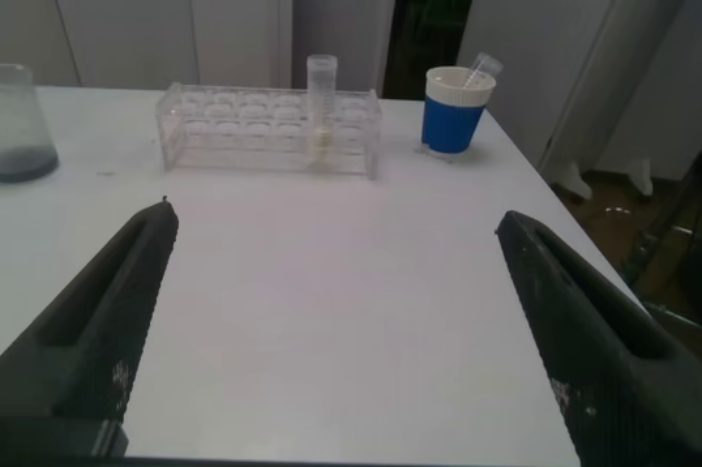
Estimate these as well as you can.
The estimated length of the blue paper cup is 103 millimetres.
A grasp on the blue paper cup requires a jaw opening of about 66 millimetres.
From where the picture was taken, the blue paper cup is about 472 millimetres away.
